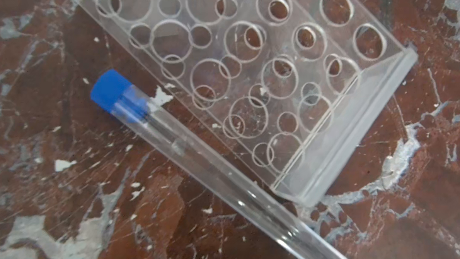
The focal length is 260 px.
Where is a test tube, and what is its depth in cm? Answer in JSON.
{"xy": [115, 94], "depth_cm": 10.8}
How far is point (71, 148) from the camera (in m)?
0.116
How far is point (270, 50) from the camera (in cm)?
13.1
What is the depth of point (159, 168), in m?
0.122
